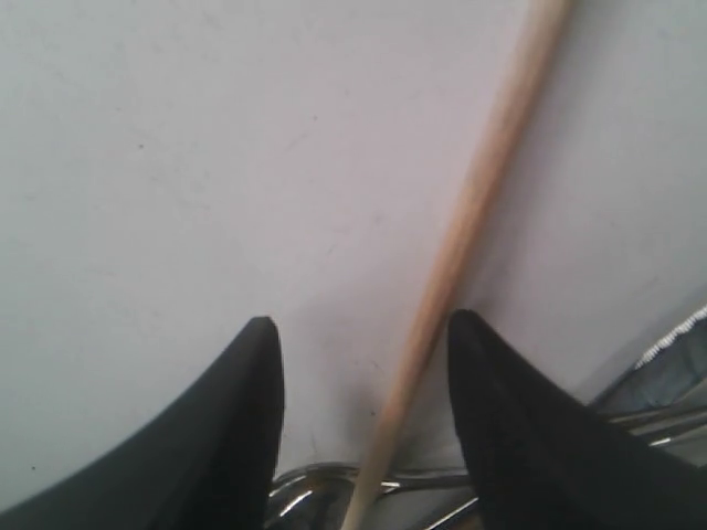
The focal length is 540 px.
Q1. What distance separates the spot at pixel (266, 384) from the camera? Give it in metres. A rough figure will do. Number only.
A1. 0.09

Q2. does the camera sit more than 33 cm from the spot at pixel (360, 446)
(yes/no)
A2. no

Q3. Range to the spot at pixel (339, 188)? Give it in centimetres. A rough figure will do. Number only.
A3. 13

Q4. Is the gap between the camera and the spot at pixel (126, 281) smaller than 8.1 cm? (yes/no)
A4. no

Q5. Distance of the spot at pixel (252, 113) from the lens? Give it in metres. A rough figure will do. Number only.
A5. 0.13

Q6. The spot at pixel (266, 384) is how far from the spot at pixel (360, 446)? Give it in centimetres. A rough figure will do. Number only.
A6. 7

